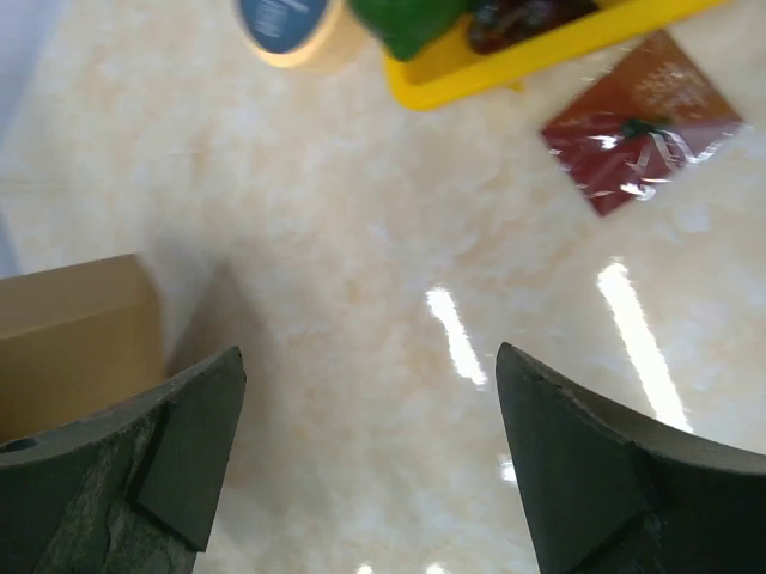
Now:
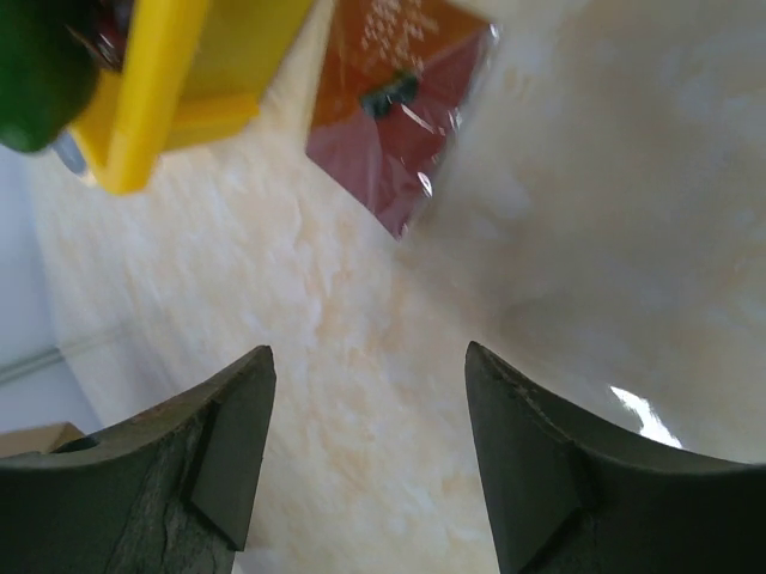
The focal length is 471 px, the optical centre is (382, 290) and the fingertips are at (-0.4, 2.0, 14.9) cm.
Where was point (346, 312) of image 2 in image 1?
[500, 251]
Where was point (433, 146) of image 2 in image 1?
[663, 170]
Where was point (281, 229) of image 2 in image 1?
[469, 173]
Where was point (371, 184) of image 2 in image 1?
[601, 174]
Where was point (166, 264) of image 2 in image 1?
[280, 155]
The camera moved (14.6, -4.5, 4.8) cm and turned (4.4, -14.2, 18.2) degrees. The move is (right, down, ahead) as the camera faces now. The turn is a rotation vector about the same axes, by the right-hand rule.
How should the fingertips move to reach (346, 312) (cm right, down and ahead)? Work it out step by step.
In image 1: (500, 251)
Lens distortion: small
Without the rotation = (500, 251) rotated by (-4.4, 14.2, -18.2) degrees = (617, 227)
Parallax in x = 617 - 346 = 271 px
Pixels from centre = 617 - 382 = 235 px
Depth = (focal length * move right - pixels from centre * move ahead) / parallax = (471 * 14.6 - 235 * 4.8) / 271 = (6876.6 - 1128) / 271 = 5748.6 / 271 = 21.2 cm
Right of the camera = (x - centre x) * depth / focal length = (346 - 382) * 21.2 / 471 = -1.6 cm
Down from the camera = (y - centre y) * depth / focal length = (312 - 290) * 21.2 / 471 = 1.0 cm
From the fingertips = (right, down, depth) - fingertips = (-1.6, 1.0, 21.2) - (-0.4, 2.0, 14.9) = (-1.2, -1.0, 6.3) cm
Would the fingertips close on that exact spot? no
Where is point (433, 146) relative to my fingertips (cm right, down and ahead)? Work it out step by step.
In image 1: (663, 170)
Lens distortion: small
Without the rotation = (663, 170) rotated by (-4.4, 14.2, -18.2) degrees = (780, 73)
Parallax in x = 780 - 433 = 347 px
Pixels from centre = 780 - 382 = 398 px
Depth = (focal length * move right - pixels from centre * move ahead) / parallax = (471 * 14.6 - 398 * 4.8) / 347 = (6876.6 - 1910.4) / 347 = 4966.2 / 347 = 14.3 cm
Right of the camera = (x - centre x) * depth / focal length = (433 - 382) * 14.3 / 471 = 1.5 cm
Down from the camera = (y - centre y) * depth / focal length = (146 - 290) * 14.3 / 471 = -4.4 cm
From the fingertips = (right, down, depth) - fingertips = (1.5, -4.4, 14.3) - (-0.4, 2.0, 14.9) = (1.9, -6.4, -0.6) cm
Would the fingertips close on that exact spot? no
